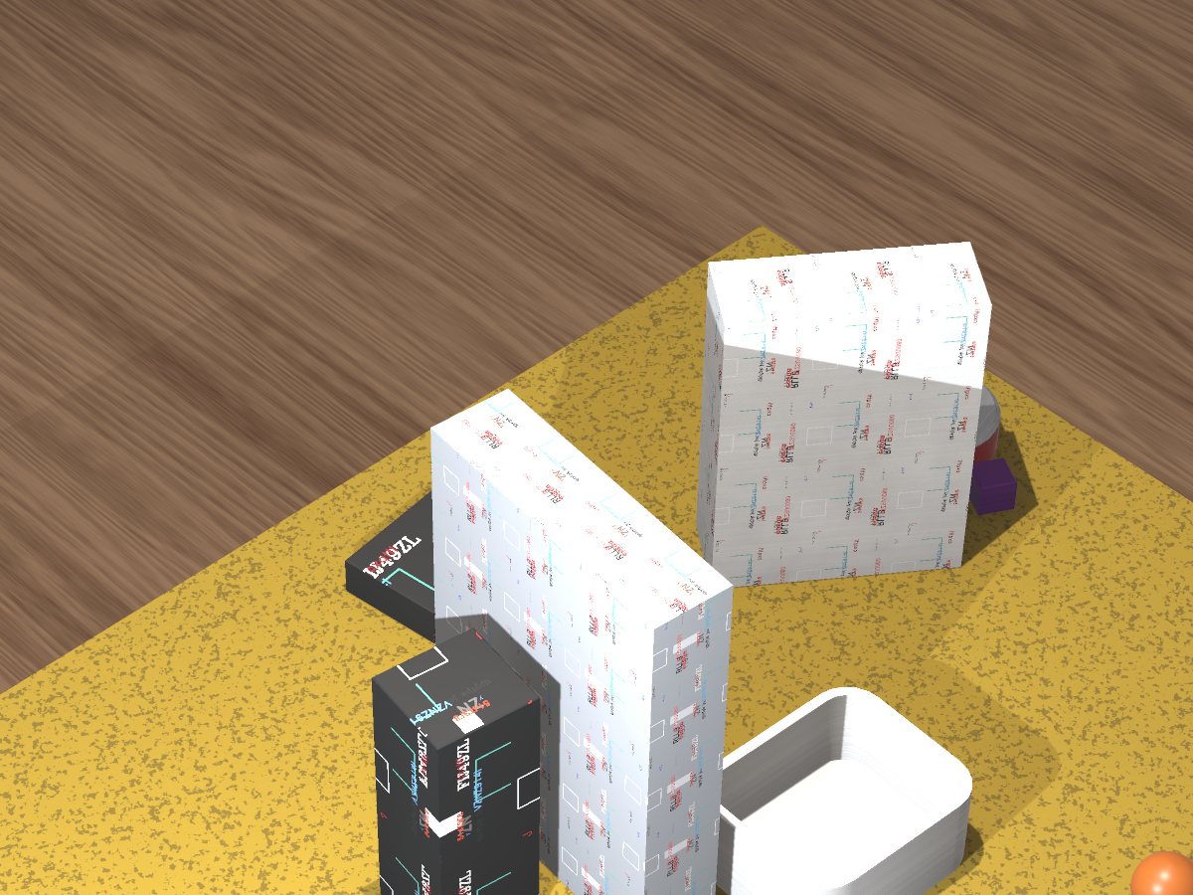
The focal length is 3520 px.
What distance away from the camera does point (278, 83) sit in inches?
159.47

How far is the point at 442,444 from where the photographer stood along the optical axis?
195.5 centimetres

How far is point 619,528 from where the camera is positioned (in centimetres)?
190.0

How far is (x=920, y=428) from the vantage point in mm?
2184

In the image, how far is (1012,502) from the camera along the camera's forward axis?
2309 millimetres

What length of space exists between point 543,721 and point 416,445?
0.395m

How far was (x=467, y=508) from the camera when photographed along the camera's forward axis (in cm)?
196.4

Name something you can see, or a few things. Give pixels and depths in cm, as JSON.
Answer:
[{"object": "cube", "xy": [992, 486], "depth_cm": 229.5}]

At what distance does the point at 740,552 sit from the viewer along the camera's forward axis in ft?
7.336

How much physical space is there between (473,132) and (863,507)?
1832 millimetres

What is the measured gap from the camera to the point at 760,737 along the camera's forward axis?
208.0cm

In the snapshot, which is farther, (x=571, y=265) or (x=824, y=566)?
(x=571, y=265)

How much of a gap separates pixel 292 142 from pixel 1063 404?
0.933 meters

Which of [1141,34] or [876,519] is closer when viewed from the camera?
[876,519]

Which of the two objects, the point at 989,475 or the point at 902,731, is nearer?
the point at 902,731

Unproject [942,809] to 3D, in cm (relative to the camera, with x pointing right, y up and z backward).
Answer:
(20.1, -21.0, -204.0)

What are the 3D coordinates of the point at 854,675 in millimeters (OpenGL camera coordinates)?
(161, -143, -2201)

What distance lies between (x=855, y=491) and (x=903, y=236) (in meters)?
1.677
